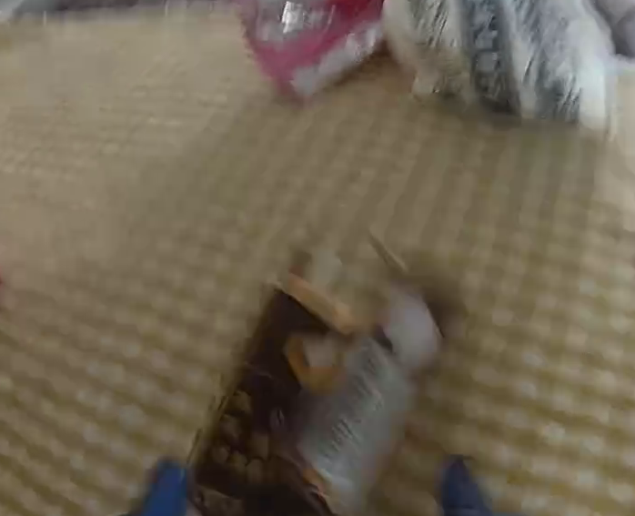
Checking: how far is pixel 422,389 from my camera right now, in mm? 150 millimeters, roughly.
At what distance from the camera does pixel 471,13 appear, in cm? Estimated at 18.5 centimeters.
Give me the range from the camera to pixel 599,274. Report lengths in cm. Its depth is about 16.1 centimeters.
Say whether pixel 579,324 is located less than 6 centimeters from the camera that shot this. Nope
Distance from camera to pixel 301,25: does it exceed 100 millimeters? Yep
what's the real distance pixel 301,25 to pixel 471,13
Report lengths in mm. It comes to 81 millimeters.
